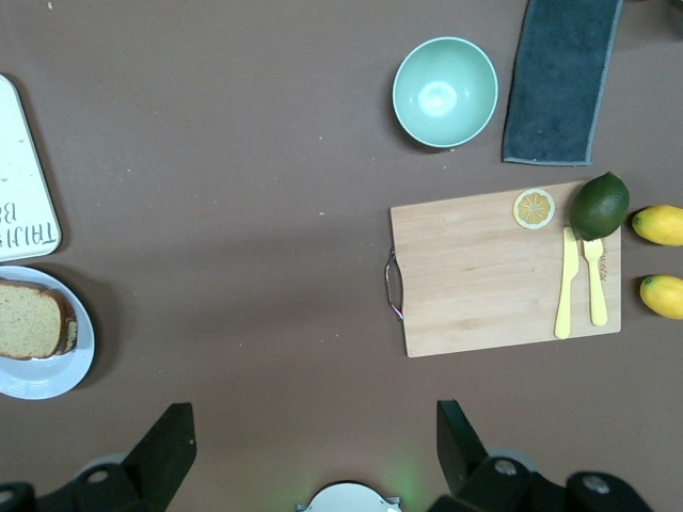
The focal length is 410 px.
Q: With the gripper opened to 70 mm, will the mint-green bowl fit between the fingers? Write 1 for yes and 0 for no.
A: 0
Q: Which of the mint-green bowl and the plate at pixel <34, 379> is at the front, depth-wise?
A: mint-green bowl
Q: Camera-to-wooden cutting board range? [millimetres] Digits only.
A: 613
